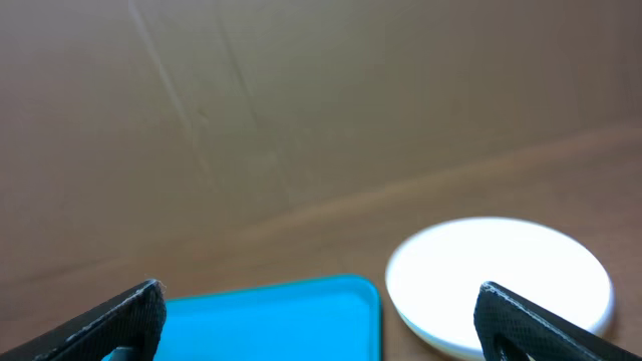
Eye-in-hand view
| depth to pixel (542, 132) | 21.9 inches. |
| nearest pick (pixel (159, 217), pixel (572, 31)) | Pixel (572, 31). |
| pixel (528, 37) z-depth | 19.9 inches. |
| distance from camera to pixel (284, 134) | 23.9 inches. |
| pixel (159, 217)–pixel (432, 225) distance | 22.2 inches. |
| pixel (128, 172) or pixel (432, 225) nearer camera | Pixel (432, 225). |
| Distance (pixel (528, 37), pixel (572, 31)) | 2.5 inches. |
